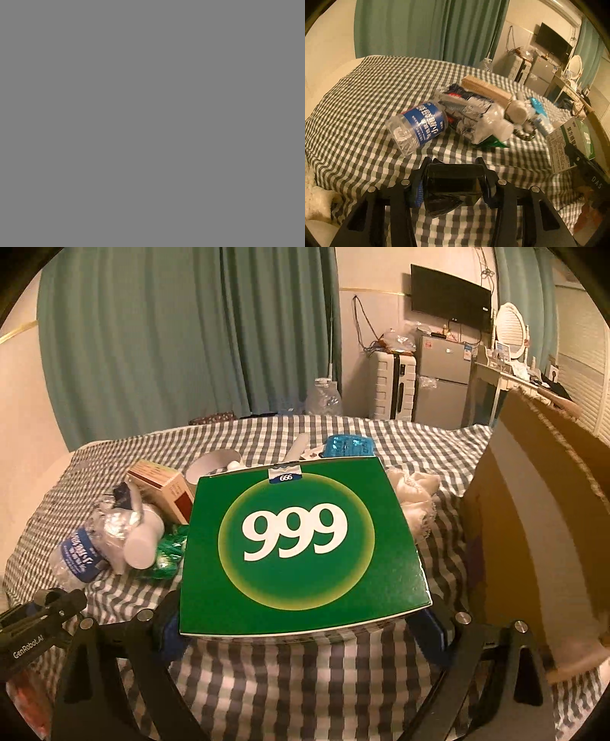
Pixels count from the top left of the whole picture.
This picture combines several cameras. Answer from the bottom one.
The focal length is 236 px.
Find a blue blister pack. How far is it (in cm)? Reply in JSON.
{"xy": [349, 446], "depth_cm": 34.3}
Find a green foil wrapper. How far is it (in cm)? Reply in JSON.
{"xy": [168, 555], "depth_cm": 21.1}
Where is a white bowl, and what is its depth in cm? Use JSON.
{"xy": [214, 466], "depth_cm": 34.6}
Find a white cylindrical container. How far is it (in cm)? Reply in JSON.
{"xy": [143, 541], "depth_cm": 18.9}
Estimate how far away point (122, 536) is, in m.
0.182
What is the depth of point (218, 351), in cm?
145.1
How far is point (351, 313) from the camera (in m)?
1.321
